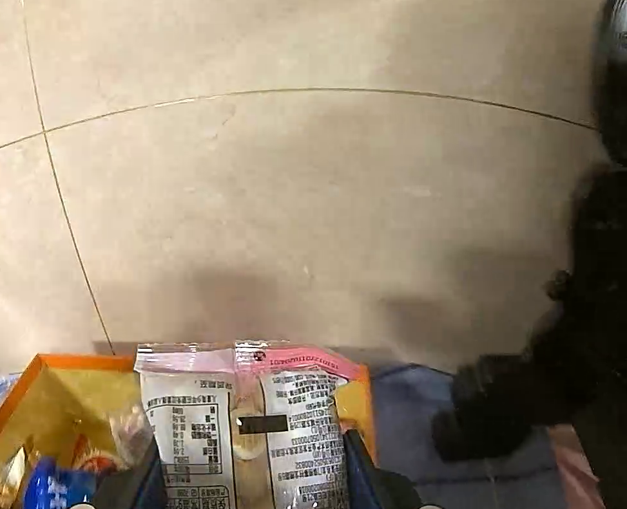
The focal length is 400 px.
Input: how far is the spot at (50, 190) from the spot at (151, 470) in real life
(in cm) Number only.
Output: 36.0
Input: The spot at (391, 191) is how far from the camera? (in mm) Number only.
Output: 350
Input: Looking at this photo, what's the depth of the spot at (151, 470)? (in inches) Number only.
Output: 3.4
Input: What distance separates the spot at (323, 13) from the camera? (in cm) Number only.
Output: 27.9
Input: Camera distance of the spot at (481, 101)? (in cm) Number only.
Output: 31.0
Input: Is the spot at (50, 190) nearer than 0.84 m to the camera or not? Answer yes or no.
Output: yes
